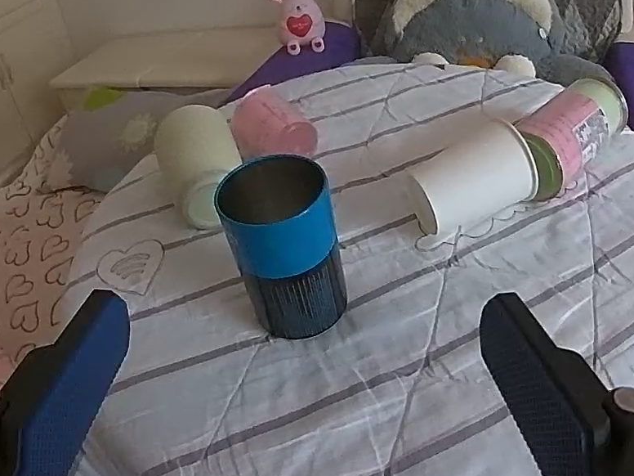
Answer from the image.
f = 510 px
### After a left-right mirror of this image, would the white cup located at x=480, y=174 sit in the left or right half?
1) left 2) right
1

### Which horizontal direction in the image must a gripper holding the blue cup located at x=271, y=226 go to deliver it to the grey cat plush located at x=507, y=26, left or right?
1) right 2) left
1

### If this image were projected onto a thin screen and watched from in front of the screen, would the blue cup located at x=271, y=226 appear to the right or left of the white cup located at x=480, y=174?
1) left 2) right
1

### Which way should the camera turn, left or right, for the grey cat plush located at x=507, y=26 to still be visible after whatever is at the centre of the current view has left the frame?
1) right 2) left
1

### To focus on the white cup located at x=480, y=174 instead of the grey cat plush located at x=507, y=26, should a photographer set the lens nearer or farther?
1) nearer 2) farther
1

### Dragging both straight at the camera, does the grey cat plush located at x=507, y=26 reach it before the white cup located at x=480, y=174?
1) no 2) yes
1

